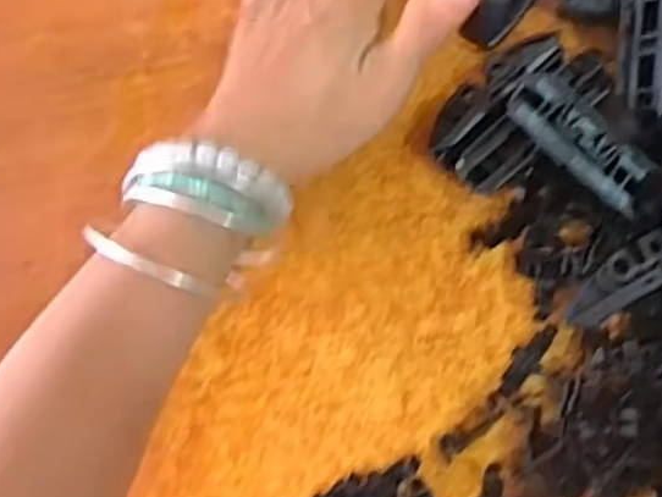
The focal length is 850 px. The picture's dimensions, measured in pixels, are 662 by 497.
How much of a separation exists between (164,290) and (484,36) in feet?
0.58

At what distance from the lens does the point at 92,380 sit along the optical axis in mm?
273

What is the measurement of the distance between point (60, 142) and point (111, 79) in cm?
3.4

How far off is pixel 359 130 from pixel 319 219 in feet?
0.16

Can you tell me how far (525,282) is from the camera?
34.4 cm

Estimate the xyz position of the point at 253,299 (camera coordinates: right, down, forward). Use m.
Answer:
(-0.031, 0.021, 0.361)

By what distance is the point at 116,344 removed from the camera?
0.28 m

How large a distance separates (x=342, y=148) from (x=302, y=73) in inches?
1.21

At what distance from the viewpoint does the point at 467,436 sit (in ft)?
1.10

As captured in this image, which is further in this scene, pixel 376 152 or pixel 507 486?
pixel 376 152

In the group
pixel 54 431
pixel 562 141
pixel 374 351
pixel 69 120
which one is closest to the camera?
pixel 54 431

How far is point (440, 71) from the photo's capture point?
14.45 inches

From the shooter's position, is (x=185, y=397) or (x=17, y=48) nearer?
(x=185, y=397)

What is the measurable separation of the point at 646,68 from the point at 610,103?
2.0 cm

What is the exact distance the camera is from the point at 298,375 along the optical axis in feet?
1.16

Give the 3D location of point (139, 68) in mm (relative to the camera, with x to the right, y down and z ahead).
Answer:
(-81, -77, 388)

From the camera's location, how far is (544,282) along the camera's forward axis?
13.29 inches

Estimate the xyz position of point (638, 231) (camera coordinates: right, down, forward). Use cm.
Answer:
(12.1, -0.7, 32.5)

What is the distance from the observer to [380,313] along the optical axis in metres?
0.35

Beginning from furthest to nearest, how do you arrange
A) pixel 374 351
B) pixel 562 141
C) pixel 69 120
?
pixel 69 120 > pixel 374 351 > pixel 562 141

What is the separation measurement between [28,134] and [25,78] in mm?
25

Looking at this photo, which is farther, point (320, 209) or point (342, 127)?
point (320, 209)

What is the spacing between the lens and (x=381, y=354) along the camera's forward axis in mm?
350
